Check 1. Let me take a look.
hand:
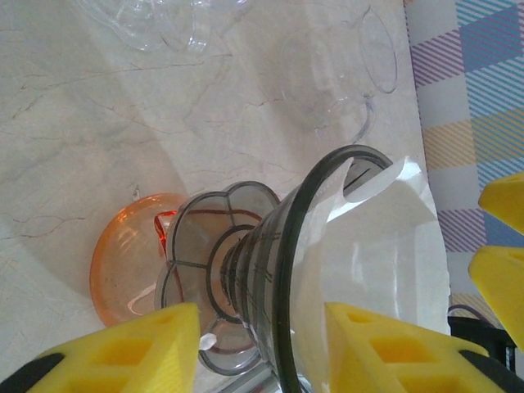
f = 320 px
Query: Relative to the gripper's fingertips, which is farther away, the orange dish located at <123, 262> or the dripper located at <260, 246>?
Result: the orange dish
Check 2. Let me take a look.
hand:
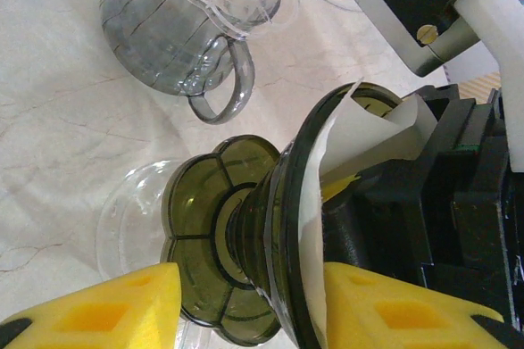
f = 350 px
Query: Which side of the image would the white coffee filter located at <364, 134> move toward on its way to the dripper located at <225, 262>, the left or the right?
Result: left
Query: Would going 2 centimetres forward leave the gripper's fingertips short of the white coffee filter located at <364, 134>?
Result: yes
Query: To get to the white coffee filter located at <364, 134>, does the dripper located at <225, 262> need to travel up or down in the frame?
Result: up
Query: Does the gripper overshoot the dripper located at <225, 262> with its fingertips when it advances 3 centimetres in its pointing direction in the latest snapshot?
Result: no
